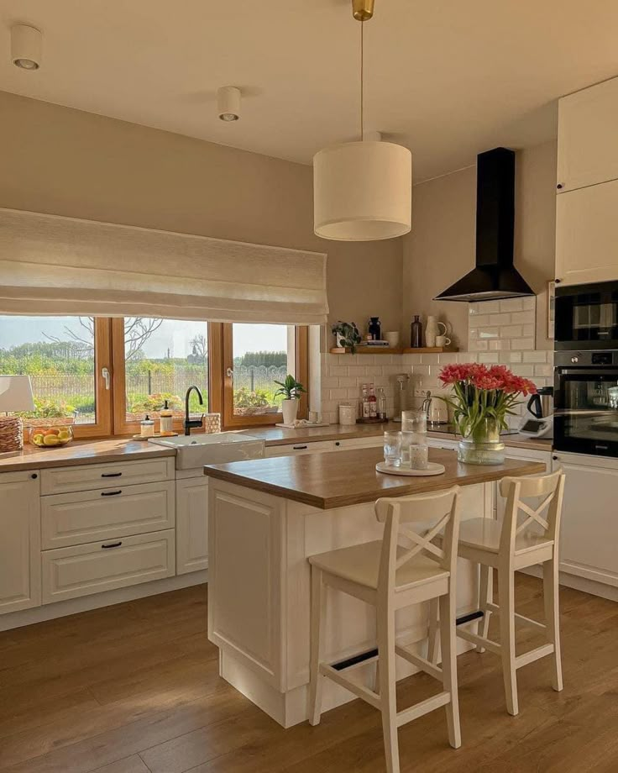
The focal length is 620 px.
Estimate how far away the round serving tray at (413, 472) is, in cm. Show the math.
Edges: (375, 468), (445, 470)
Actual size ≈ 28.5 cm
Apparent size = sqrt((445 - 375)^2 + (470 - 468)^2) = 70 px
Distance from the camera = focal length * actual size / apparent size = 620 * 28.5 / 70 = 252.4 cm
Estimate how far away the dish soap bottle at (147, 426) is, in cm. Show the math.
Edges: (147, 414), (147, 438)
Actual size ≈ 15.4 cm
Apparent size = 438 - 414 = 24 px
Distance from the camera = focal length * actual size / apparent size = 620 * 15.4 / 24 = 397.8 cm
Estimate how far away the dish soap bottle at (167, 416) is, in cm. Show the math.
Edges: (166, 400), (166, 436)
Actual size ≈ 24.5 cm
Apparent size = 436 - 400 = 36 px
Distance from the camera = focal length * actual size / apparent size = 620 * 24.5 / 36 = 421.9 cm
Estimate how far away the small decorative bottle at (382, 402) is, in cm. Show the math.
Edges: (381, 387), (382, 422)
Actual size ≈ 29.9 cm
Apparent size = sqrt((382 - 381)^2 + (422 - 387)^2) = 35 px
Distance from the camera = focal length * actual size / apparent size = 620 * 29.9 / 35 = 529.7 cm
